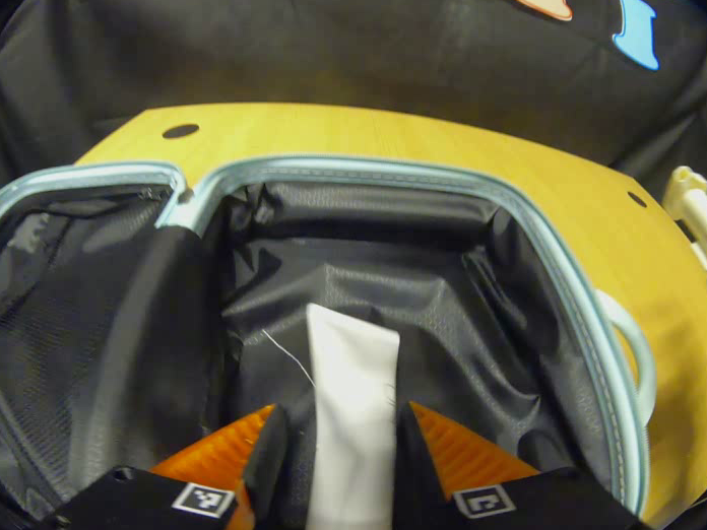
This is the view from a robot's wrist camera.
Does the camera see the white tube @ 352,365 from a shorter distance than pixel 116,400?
No.
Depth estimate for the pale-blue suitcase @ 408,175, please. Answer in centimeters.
21.1 centimeters from the camera.
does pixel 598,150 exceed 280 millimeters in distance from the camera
Yes.
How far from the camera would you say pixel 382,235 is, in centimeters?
That's 23.8 centimeters.
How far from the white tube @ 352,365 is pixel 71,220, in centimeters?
Somewhere around 25.4 centimeters.
